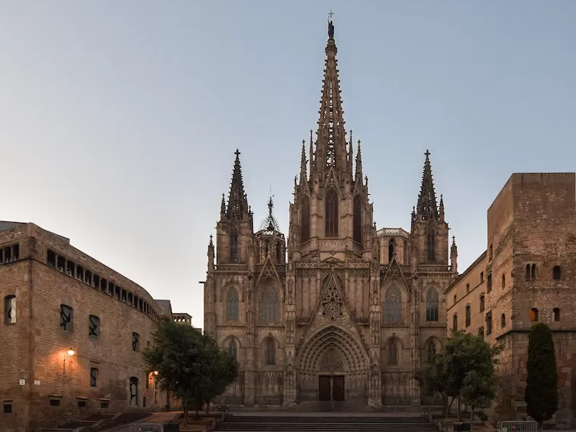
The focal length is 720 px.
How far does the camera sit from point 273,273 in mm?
63131

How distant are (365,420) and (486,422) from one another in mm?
7320

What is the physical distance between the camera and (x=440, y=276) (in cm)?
6393

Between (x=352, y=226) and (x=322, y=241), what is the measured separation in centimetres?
299

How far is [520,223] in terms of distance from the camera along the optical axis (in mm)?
37724

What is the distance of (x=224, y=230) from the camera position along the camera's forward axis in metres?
66.8

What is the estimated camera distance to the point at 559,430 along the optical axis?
35.6m

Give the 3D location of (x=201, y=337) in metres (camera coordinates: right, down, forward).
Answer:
(-4.46, 6.33, 37.38)

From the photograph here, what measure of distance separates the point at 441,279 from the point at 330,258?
10.1 m

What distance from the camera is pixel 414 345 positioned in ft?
201

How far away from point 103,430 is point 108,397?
5.91m

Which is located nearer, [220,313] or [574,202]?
[574,202]

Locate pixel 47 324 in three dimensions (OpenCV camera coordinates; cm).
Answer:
(-1174, 529, 3533)

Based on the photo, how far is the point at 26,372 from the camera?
33.4 metres

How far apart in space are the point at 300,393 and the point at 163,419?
72.2 feet

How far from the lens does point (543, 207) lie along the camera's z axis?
37732 millimetres

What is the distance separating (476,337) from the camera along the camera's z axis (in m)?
36.5

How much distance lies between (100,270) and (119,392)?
26.3ft

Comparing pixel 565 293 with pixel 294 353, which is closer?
pixel 565 293

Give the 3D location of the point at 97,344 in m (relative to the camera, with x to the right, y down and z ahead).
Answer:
(-10.90, 7.34, 41.44)

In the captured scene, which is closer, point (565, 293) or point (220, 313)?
point (565, 293)
